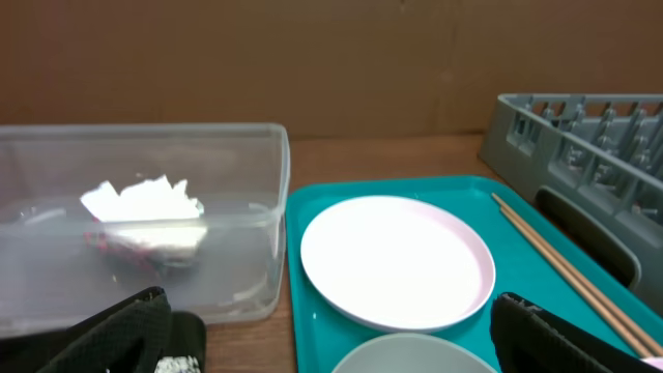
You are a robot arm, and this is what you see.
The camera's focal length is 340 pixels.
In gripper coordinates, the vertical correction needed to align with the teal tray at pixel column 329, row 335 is 6 in down.
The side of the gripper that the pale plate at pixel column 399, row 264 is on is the right.
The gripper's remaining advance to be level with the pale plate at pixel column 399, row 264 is 8 in.
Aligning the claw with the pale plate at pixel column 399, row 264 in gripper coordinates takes 3 in right and 6 in down.
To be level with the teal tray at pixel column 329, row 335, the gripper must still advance 5 in.
